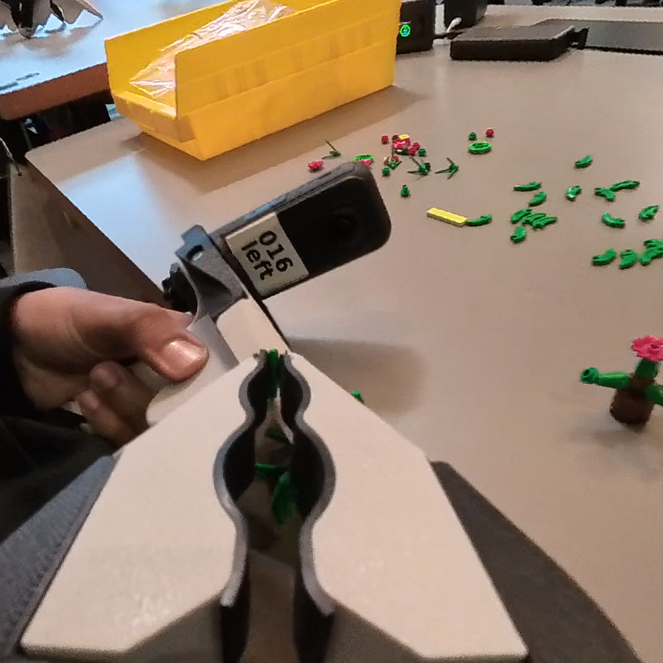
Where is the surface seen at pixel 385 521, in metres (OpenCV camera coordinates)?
(0.008, 0.030, 0.080)

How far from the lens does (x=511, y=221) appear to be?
39.8cm

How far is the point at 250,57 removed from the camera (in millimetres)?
563

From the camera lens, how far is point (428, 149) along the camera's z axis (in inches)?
20.57

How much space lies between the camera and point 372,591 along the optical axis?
68 mm

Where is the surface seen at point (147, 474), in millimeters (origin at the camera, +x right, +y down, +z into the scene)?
(-32, 25, 85)

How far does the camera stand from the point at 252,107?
592 mm

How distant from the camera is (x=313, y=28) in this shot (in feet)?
1.942

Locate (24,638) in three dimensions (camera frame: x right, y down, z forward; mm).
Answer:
(-38, 38, 57)

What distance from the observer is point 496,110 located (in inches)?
22.85

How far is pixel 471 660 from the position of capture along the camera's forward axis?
0.061m

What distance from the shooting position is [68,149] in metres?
0.698

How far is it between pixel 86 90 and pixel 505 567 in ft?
2.832
